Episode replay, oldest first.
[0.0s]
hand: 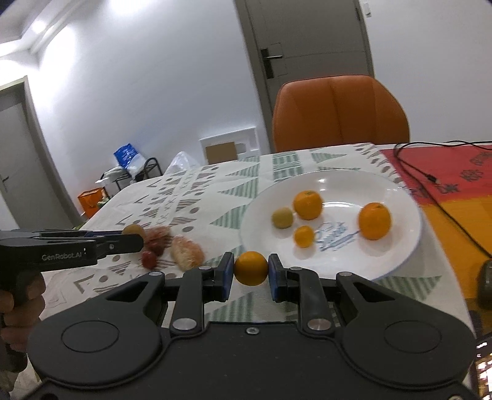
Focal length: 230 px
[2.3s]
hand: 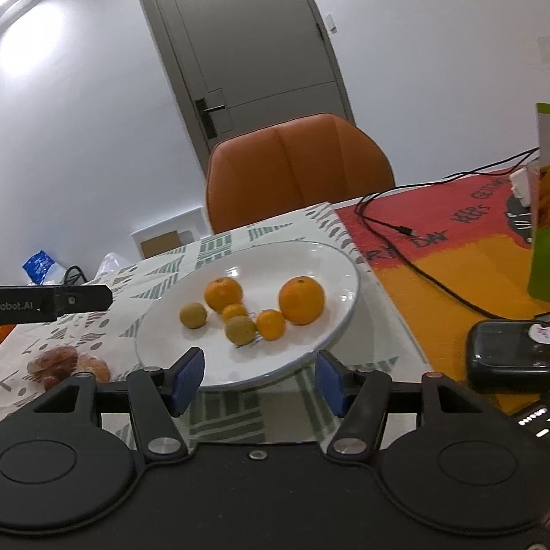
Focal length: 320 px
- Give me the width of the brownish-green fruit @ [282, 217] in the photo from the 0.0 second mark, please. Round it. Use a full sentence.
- The real-world width of the brownish-green fruit @ [282, 217] in the photo from the 0.0 second mark is close to 0.03 meters.
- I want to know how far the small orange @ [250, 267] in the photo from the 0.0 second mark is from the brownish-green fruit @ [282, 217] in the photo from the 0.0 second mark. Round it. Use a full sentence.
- The distance separating the small orange @ [250, 267] in the photo from the 0.0 second mark and the brownish-green fruit @ [282, 217] in the photo from the 0.0 second mark is roughly 0.16 meters.
